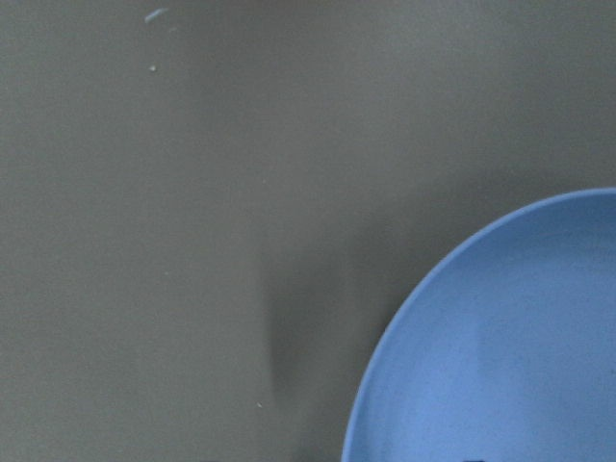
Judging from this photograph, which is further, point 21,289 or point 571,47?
point 571,47

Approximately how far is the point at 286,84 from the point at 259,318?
0.324 feet

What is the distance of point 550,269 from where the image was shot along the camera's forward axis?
0.195 m

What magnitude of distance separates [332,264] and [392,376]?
5.1 centimetres

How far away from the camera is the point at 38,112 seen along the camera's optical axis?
0.581 feet

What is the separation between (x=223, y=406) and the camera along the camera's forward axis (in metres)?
0.180

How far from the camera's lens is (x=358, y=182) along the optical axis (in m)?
0.191

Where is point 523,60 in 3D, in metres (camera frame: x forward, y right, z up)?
(0.204, 0.098, 0.079)

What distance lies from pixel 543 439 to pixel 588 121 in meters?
0.144

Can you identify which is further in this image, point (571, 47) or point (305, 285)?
point (571, 47)

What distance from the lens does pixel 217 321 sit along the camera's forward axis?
0.594 ft

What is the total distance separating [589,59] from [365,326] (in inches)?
6.43

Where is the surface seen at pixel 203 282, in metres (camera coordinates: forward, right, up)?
(0.181, -0.042, -0.020)

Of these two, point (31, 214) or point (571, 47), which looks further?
point (571, 47)

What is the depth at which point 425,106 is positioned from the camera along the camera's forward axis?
7.75 inches

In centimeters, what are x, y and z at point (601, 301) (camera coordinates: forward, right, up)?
(19.6, 12.9, -3.0)

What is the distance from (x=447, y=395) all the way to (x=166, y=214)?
0.138m

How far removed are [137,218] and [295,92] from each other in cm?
8.3

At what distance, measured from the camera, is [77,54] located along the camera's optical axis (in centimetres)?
18.0

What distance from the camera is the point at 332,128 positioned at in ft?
0.627

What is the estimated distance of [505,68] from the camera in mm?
203
